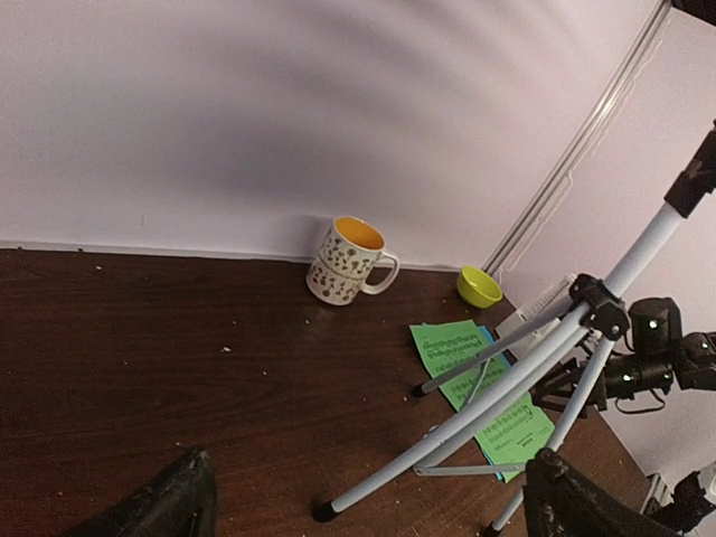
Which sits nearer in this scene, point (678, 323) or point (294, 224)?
point (678, 323)

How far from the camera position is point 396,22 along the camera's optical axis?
1.486ft

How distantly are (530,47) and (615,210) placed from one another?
44.9cm

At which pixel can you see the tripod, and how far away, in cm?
[526,369], 26.0 cm

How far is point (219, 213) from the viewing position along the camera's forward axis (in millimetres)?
538

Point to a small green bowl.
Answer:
[479,286]

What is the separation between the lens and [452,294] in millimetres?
812

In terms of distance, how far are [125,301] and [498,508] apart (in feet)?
1.82

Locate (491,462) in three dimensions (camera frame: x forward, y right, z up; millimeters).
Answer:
(481, 178, -263)

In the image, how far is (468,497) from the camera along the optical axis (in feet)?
1.37

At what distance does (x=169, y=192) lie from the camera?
472 millimetres

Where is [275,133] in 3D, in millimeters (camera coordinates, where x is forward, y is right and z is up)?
(496, -130, 207)

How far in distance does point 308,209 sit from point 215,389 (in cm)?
34.2

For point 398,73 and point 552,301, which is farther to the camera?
point 552,301

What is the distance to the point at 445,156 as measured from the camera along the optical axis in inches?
26.80

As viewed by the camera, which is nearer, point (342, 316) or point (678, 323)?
point (678, 323)

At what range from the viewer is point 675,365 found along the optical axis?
1.239ft

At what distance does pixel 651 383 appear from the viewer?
39.6 cm

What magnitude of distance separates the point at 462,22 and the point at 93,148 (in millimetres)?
566
